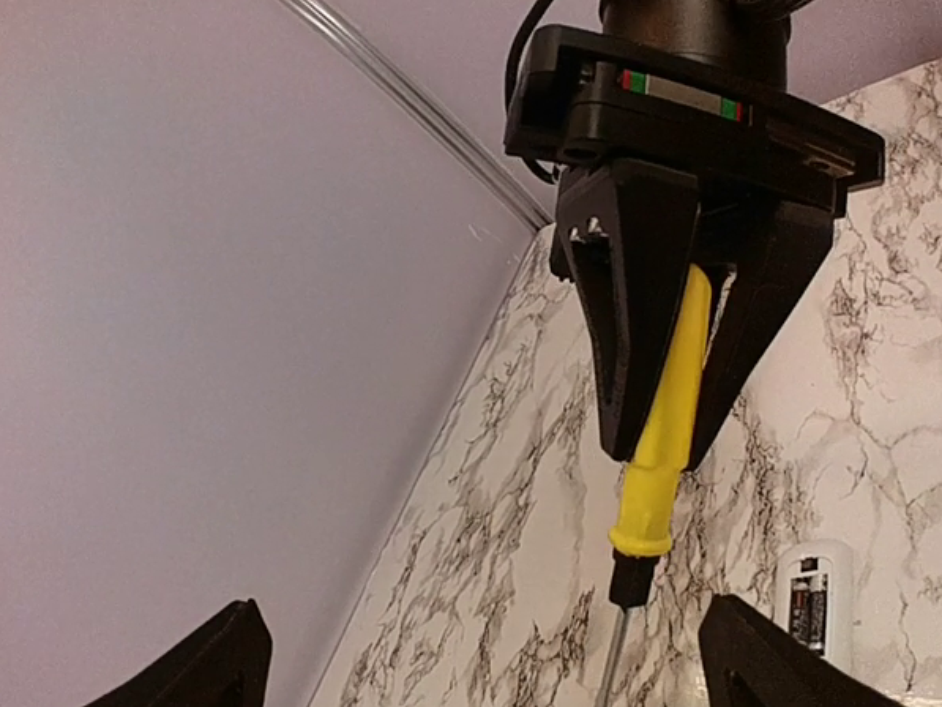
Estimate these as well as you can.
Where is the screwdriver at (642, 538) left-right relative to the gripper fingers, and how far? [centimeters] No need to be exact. 4 centimeters right or so.
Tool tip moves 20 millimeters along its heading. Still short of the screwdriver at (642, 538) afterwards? yes
